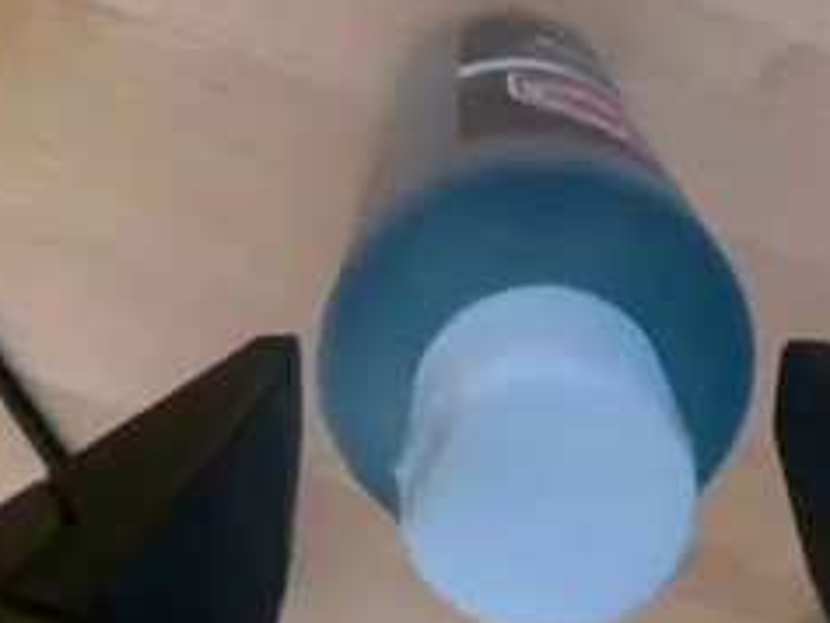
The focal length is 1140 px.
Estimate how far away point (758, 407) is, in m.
0.276
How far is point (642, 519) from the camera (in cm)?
9.9
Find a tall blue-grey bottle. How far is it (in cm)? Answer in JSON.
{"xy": [534, 330], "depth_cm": 10.5}
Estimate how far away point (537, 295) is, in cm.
11.3
